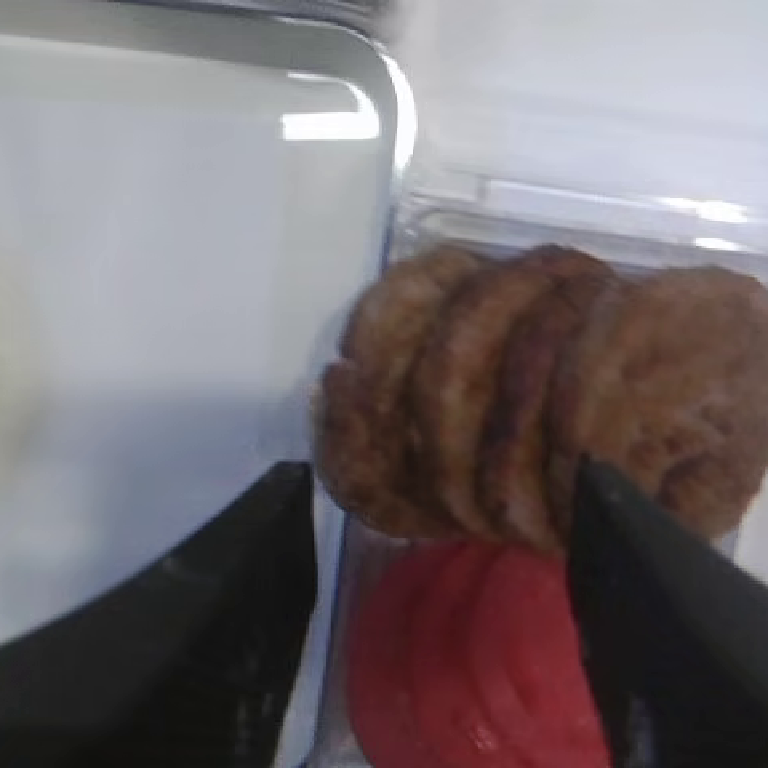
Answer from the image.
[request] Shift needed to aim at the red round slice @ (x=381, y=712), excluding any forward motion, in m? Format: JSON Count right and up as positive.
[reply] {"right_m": -0.018, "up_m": -0.114}
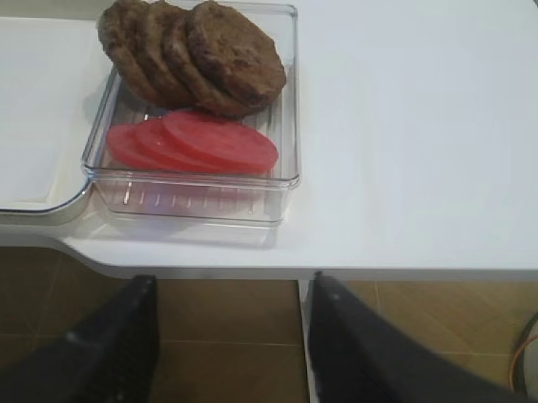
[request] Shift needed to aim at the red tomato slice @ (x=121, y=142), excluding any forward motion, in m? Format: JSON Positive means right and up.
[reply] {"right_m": -0.072, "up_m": 0.001}
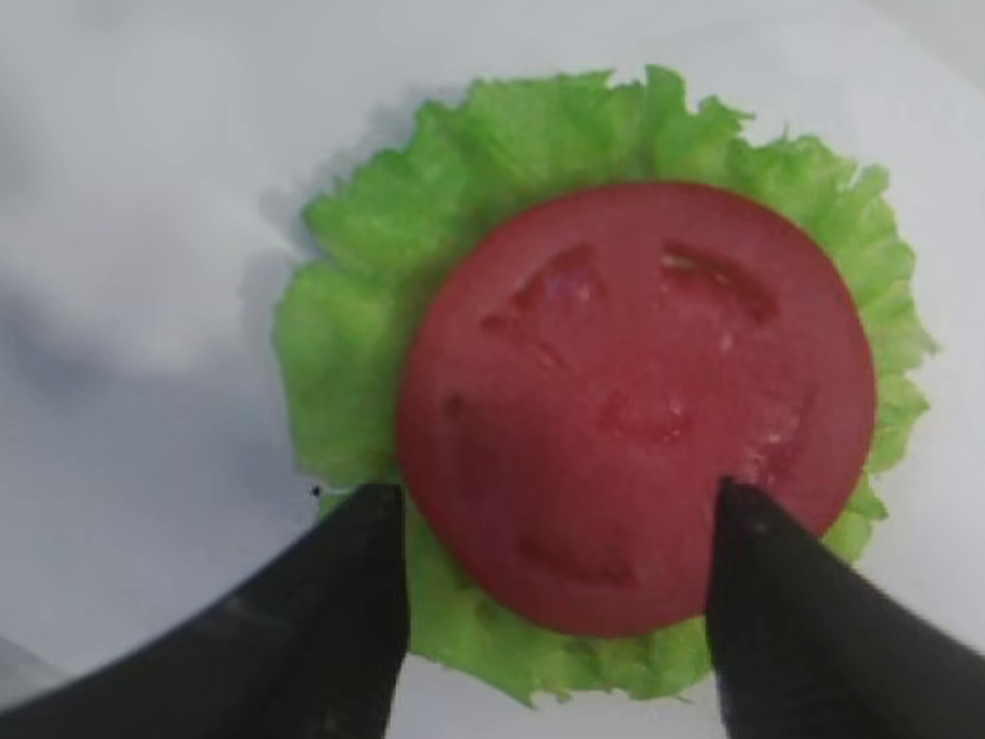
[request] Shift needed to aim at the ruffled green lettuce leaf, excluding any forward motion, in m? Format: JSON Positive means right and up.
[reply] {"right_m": -0.007, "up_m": 0.044}
